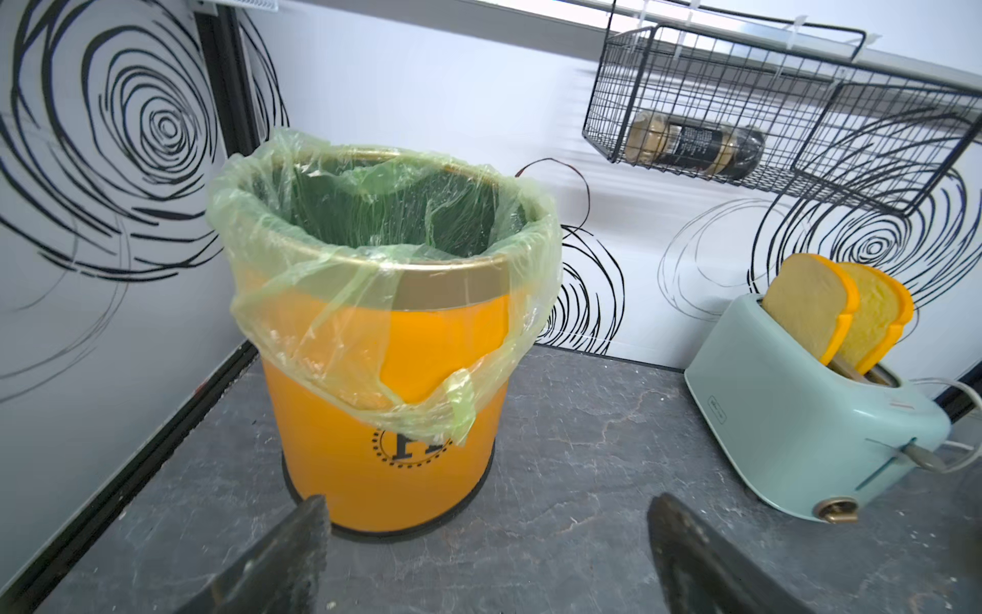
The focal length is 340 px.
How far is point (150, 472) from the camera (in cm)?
33.4
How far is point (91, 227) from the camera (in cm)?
30.7
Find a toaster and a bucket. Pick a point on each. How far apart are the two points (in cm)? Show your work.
Toaster: pixel (820, 433), depth ≈ 34.2 cm
Bucket: pixel (370, 329), depth ≈ 18.0 cm
Offset across the image ≈ 40.8 cm
Depth offset = 34.2 − 18.0 = 16.2 cm
Total distance = √(offset across the image² + depth offset²) = √(40.8² + 16.2²) = 43.9 cm
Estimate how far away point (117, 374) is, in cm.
34.6
